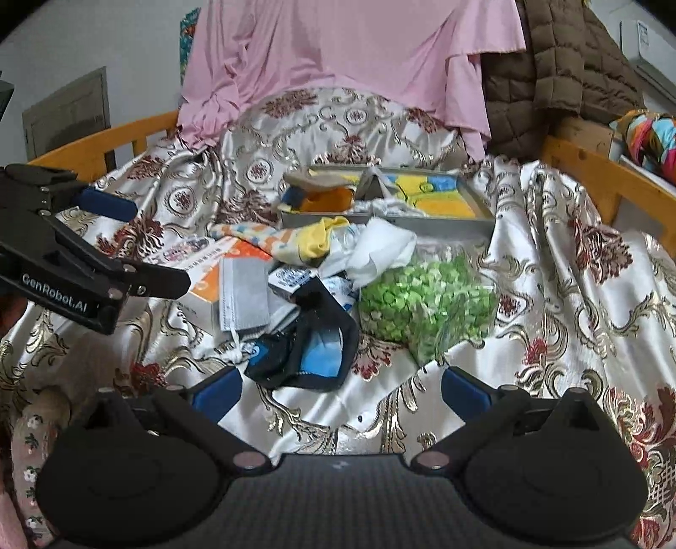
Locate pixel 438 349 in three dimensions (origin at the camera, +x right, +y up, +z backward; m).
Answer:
(0.086, -0.049, -0.268)

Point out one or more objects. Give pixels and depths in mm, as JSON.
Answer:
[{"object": "grey cloth", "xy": [372, 183], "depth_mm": 490}]

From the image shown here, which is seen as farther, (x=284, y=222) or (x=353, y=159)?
(x=353, y=159)

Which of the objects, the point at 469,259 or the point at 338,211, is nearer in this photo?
the point at 469,259

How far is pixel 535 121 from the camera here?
624mm

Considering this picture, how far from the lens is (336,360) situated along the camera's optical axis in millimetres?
288

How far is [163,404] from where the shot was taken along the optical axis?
0.231ft

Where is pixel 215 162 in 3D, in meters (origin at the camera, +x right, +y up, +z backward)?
(-0.284, 0.297, -0.619)

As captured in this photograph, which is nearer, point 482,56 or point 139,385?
point 139,385

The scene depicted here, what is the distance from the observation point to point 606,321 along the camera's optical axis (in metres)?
0.264

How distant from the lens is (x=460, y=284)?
12.14 inches

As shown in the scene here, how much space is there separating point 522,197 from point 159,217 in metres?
0.651

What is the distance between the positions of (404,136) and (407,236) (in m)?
0.488

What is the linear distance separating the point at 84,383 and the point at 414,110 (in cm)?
89.9

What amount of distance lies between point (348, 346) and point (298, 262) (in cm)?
12.4

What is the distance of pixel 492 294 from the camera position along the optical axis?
28.3 cm

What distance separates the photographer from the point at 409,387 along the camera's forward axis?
0.226 meters

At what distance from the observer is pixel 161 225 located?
417 millimetres
